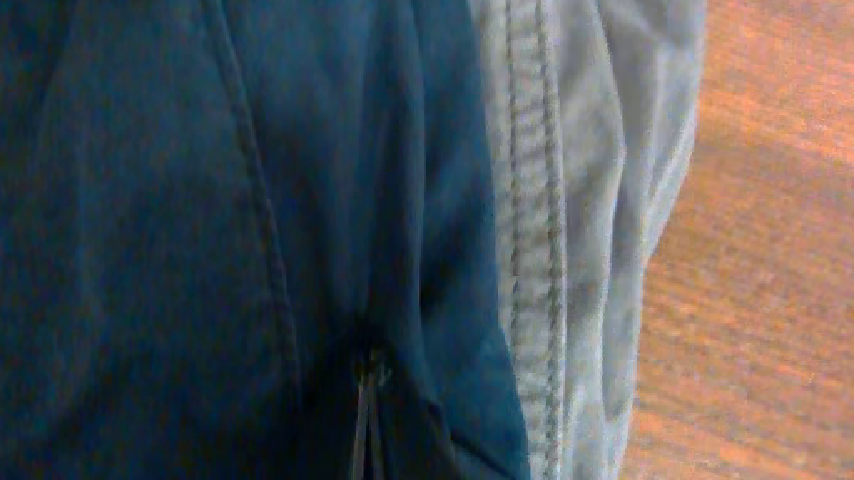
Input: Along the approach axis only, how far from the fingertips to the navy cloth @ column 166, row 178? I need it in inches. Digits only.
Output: 1.2
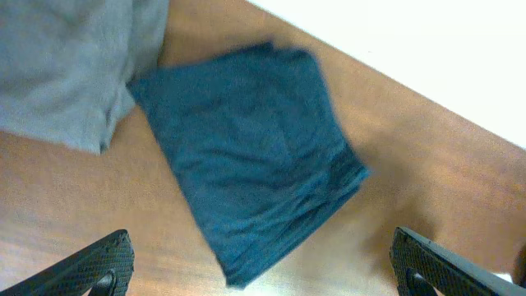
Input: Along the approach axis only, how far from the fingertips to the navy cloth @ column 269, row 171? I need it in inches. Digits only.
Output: 11.5
